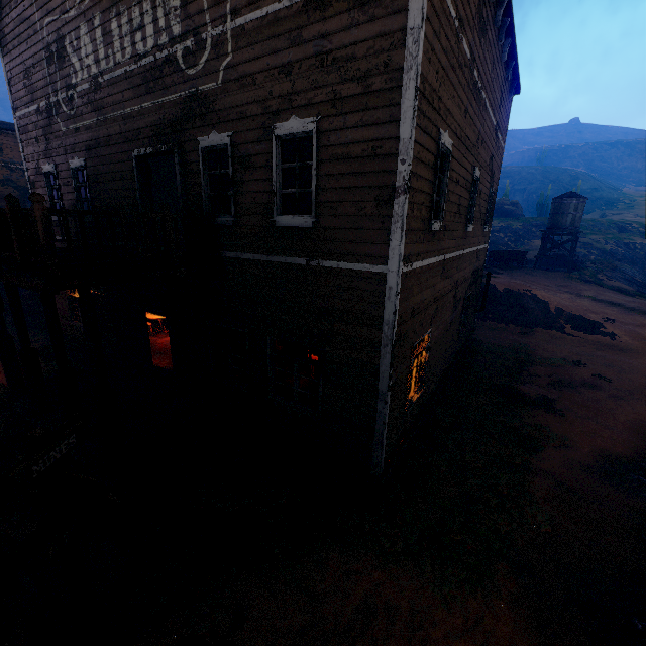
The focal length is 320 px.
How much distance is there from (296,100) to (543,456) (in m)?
10.1

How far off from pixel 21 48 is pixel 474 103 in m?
13.3

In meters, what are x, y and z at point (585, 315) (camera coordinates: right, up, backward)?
(15.40, 0.44, -18.92)

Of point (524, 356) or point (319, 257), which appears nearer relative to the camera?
point (319, 257)

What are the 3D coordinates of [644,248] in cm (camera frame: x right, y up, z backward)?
(3764, 869, -3781)

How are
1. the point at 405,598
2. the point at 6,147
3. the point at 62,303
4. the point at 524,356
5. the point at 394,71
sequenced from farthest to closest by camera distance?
the point at 6,147
the point at 524,356
the point at 62,303
the point at 405,598
the point at 394,71

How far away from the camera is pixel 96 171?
912cm

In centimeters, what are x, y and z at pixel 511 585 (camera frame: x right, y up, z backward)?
(314, -438, -538)

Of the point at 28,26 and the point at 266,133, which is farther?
the point at 28,26

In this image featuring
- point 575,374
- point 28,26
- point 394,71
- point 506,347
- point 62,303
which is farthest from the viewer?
point 506,347

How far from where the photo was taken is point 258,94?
5.73 meters

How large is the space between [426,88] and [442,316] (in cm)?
548

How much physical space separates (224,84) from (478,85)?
5922 mm

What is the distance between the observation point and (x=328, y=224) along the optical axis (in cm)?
559

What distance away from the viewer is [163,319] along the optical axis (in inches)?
563

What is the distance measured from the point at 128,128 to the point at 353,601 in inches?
430

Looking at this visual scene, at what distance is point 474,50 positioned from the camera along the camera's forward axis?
270 inches

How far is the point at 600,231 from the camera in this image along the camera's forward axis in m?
42.2

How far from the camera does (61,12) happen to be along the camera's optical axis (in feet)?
27.3

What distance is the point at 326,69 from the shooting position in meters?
4.99

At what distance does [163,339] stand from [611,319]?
2401 centimetres

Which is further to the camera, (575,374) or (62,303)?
(575,374)

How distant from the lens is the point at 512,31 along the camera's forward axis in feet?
29.9
